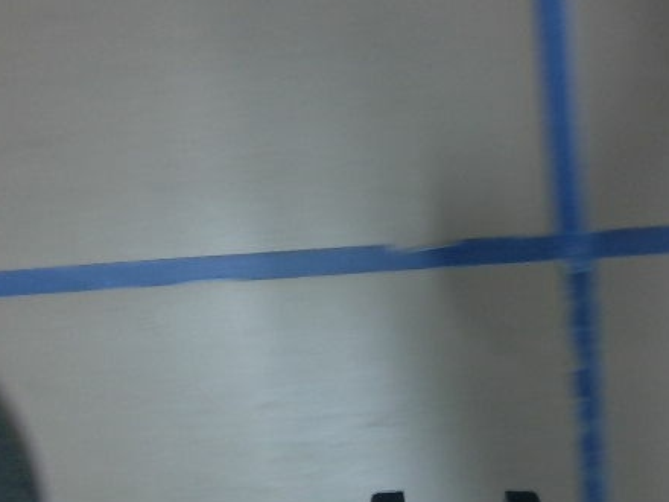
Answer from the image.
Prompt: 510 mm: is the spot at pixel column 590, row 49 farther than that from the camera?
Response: no

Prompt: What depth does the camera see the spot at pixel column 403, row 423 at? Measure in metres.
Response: 0.27

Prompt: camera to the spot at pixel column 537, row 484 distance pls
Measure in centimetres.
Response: 27

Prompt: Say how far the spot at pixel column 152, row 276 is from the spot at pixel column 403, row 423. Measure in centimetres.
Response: 11

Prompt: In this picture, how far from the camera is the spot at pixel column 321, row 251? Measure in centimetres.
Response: 26

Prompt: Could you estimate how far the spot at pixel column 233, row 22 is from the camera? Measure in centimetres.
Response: 24

